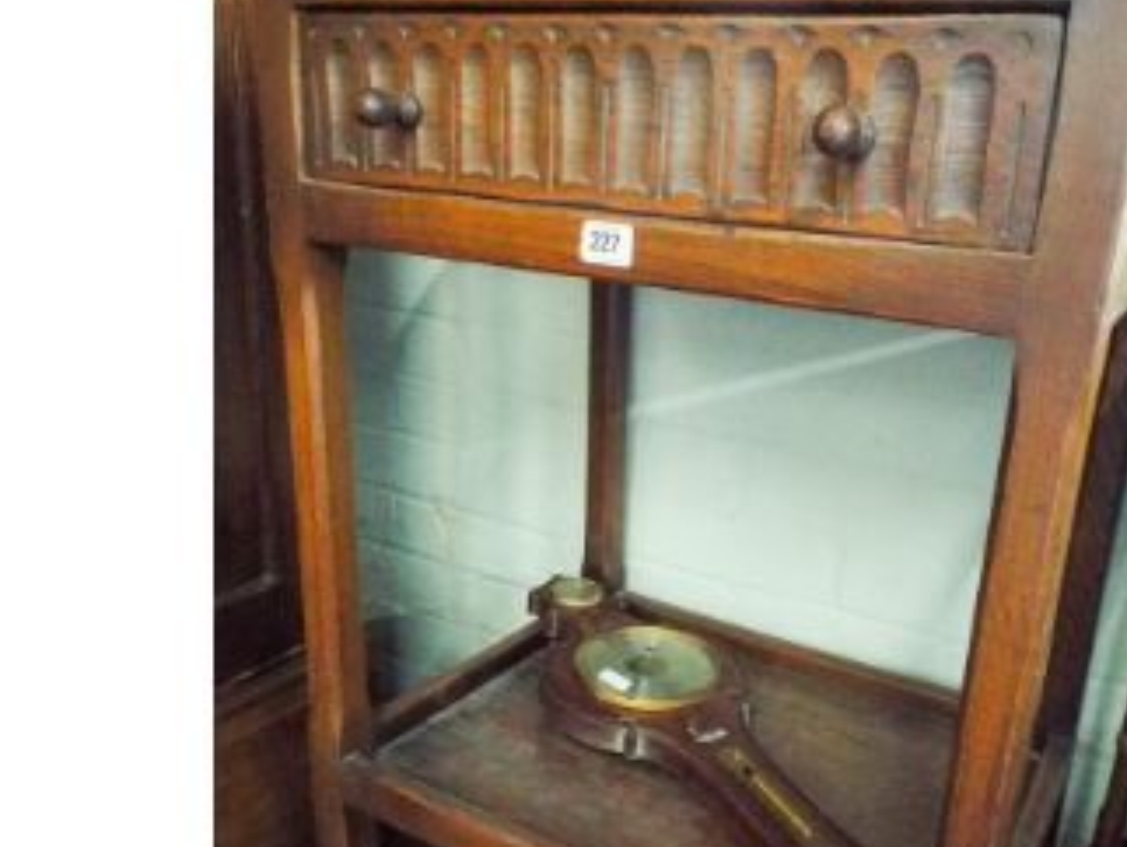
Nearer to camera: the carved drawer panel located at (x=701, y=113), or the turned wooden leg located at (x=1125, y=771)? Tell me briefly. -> The carved drawer panel, I think.
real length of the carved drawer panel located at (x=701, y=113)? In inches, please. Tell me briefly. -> Around 15.6 in, longest side.
